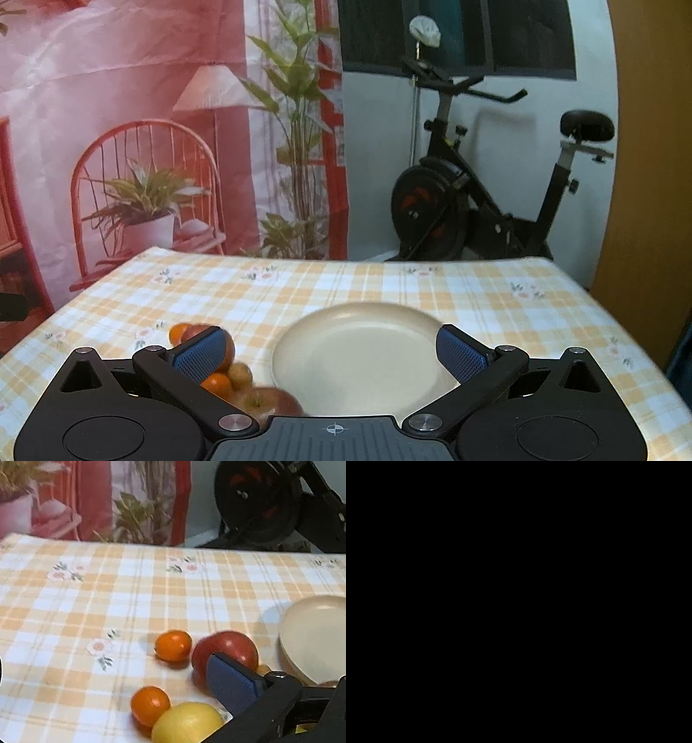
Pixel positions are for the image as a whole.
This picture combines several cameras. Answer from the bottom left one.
lens-to-empty cream plate at pixel (343, 630) distance: 43.8 centimetres
the yellow lemon at pixel (186, 726) camera depth: 26.0 centimetres
the spot at (325, 587) range from camera: 53.7 centimetres
farther from camera (the spot at (223, 636) vs the spot at (105, 482)): The spot at (105, 482)
depth reading for the spot at (5, 711): 30.4 centimetres
the spot at (284, 477) camera distance: 132.0 centimetres
the spot at (173, 475) camera distance: 107.3 centimetres
